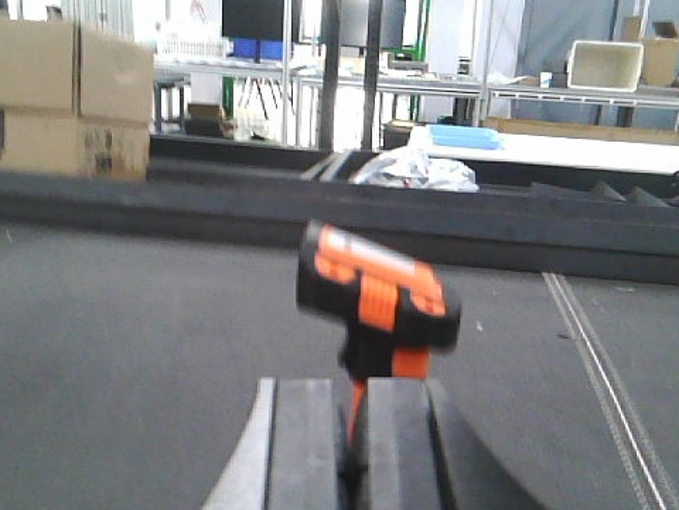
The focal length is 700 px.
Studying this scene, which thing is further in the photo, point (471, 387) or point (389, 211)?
point (389, 211)

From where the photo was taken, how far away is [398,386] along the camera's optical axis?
11.4 cm

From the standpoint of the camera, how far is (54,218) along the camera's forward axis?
40.13 inches

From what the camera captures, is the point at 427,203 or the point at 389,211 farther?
the point at 427,203

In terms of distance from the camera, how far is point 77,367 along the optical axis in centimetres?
62.3

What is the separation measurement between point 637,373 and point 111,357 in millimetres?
492

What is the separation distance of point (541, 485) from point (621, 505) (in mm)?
53

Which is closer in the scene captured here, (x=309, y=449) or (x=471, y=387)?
(x=309, y=449)

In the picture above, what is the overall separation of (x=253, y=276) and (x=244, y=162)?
1069mm

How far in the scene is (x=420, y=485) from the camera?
9.4 centimetres

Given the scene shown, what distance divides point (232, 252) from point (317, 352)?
320 millimetres

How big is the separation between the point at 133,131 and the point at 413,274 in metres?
0.906

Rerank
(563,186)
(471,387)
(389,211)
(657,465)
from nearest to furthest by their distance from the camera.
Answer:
(657,465) < (471,387) < (389,211) < (563,186)

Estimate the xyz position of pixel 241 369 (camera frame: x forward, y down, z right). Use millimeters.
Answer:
(633, 103, -89)

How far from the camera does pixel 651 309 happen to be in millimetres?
815

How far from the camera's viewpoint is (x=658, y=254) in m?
0.894

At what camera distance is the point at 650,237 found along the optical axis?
89.0cm

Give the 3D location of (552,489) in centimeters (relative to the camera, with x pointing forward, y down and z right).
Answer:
(48.8, 16.3, 14.8)

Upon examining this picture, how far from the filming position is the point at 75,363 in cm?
63.1

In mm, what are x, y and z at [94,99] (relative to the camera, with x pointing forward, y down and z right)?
(1040, -231, -366)

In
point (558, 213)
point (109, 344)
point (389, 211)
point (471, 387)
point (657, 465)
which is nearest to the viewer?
point (657, 465)

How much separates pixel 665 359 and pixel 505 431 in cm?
23.7

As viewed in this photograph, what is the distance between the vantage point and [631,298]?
33.35 inches
